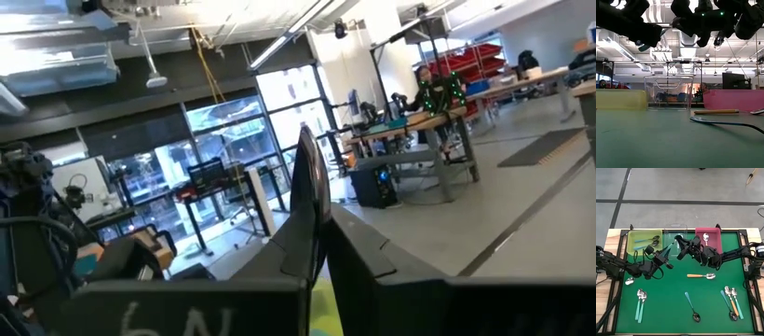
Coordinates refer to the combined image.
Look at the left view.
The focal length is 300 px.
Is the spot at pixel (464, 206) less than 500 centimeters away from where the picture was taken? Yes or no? yes
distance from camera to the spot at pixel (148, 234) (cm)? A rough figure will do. 190
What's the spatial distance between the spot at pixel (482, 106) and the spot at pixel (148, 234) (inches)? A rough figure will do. 216
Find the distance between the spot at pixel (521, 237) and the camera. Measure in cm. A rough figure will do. 199
